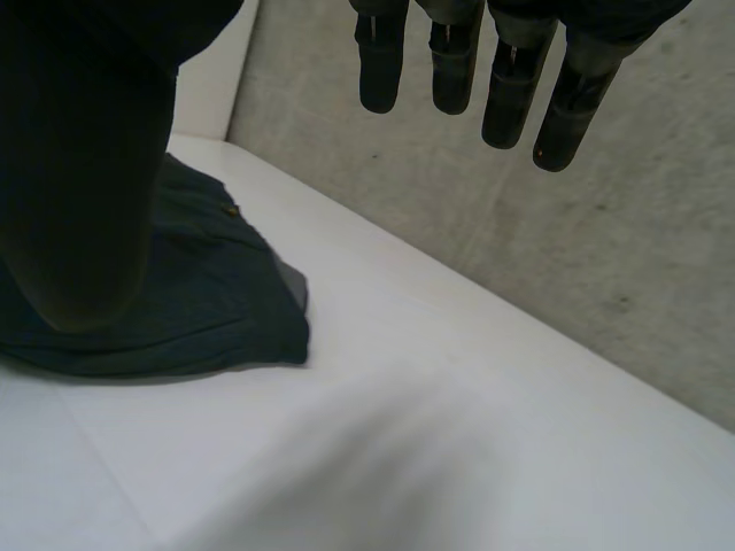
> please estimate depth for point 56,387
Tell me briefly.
Maybe 23.3 cm.
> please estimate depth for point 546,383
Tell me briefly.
Maybe 44.1 cm.
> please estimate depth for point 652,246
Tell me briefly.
Maybe 53.4 cm.
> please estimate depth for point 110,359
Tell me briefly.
Maybe 25.1 cm.
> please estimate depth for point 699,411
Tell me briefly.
Maybe 52.3 cm.
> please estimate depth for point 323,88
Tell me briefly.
Maybe 79.5 cm.
